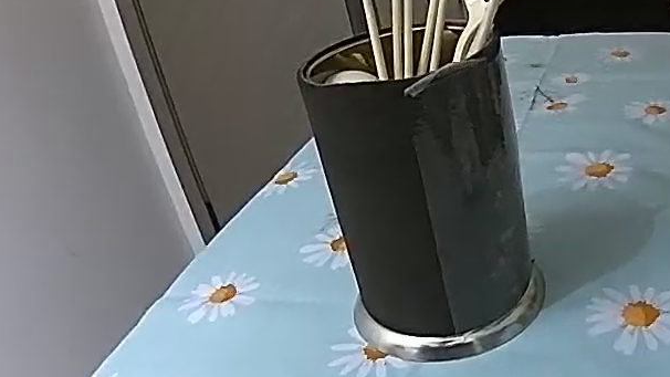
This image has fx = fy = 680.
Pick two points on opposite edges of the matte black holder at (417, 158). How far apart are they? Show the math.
Actual span ≈ 9.9 cm
Edge pixels: (335, 211), (518, 176)
Span in the image = √((518 - 335)² + (211 - 176)²) = 186 px
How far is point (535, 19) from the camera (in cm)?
118.4
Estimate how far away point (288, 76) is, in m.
1.599
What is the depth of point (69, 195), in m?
1.584
